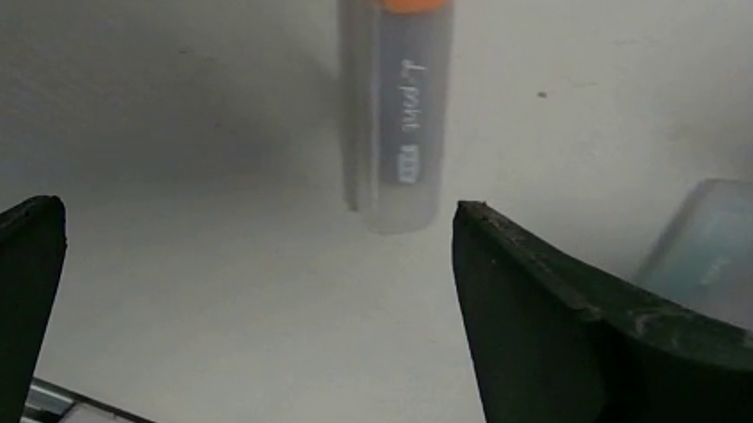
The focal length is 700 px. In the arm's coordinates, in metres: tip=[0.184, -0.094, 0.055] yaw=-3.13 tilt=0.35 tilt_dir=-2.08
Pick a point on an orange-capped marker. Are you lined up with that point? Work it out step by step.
Orange-capped marker: pixel (404, 6)
Where the gripper would land: (232, 110)
Offset right in the picture ~ 0.037 m
Offset up in the picture ~ 0.035 m
Picture right, in the arm's axes = (cos(yaw), sin(yaw)) = (cos(-3.13), sin(-3.13)) = (-1.000, -0.012)
Picture up, in the arm's axes = (-sin(yaw), cos(yaw)) = (0.012, -1.000)
Move = offset right * picture right + offset up * picture up = 0.037 * (-1.000, -0.012) + 0.035 * (0.012, -1.000) = (-0.037, -0.035) m
Goal = tip + move = (0.184, -0.094) + (-0.037, -0.035) = (0.147, -0.129) m
Length of the move = sqrt((-0.037)**2 + (-0.035)**2) = 0.051 m
Lined up (within 0.02 m)? 0.051 >= 0.02, so no
